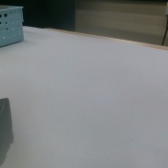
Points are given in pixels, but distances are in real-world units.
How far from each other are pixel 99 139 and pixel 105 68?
181 mm

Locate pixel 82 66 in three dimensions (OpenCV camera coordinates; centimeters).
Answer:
(-0.2, -3.1, 36.6)

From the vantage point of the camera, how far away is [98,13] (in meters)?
1.673

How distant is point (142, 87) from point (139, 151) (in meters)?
0.128

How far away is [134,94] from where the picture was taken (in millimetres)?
274

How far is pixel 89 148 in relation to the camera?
0.616 ft

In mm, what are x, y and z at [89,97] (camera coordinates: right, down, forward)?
(8, 18, 270)

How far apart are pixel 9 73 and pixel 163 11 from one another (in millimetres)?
1341

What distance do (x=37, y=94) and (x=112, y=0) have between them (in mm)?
1474

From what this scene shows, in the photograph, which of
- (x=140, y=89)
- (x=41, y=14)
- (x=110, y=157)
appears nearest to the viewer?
(x=110, y=157)

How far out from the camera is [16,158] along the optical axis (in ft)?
0.586

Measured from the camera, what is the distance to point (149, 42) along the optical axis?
1.529m

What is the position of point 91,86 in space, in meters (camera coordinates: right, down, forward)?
(0.012, 0.004, 0.299)

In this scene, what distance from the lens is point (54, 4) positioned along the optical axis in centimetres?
135.2

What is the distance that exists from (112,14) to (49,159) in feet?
5.189

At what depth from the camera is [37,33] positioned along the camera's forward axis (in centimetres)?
60.7

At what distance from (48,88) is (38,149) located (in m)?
0.123

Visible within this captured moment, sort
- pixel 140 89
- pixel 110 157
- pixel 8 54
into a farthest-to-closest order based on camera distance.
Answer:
pixel 8 54 → pixel 140 89 → pixel 110 157

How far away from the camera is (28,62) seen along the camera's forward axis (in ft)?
1.291

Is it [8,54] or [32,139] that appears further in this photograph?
[8,54]

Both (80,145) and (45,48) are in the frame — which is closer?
(80,145)

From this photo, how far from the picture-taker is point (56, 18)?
1400 millimetres

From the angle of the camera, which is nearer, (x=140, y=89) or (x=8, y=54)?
(x=140, y=89)
